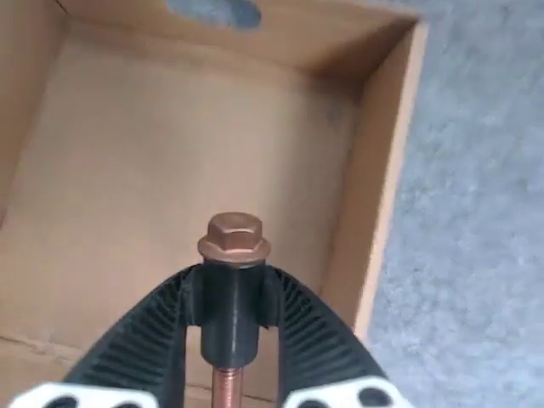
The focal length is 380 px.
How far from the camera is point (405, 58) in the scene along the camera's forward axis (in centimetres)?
16.7

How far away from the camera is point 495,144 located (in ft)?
0.741

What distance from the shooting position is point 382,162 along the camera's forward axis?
16.7cm

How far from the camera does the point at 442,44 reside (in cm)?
23.2

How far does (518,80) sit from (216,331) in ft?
0.747

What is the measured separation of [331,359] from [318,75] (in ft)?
0.600

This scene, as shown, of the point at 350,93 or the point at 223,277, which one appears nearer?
the point at 223,277

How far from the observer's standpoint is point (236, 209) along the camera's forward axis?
8.79 inches

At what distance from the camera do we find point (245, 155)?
0.741 ft

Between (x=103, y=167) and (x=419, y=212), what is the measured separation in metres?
0.186

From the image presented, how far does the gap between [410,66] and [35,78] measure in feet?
0.630

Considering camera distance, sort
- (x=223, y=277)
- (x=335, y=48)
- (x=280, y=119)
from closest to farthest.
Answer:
(x=223, y=277)
(x=335, y=48)
(x=280, y=119)

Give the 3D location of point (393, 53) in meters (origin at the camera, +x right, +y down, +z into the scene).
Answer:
(0.055, -0.073, 0.186)

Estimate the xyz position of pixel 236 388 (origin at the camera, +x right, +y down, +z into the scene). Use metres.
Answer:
(-0.014, 0.062, 0.129)

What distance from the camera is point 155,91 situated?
229 mm

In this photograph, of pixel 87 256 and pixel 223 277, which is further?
pixel 87 256

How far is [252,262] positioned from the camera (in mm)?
110
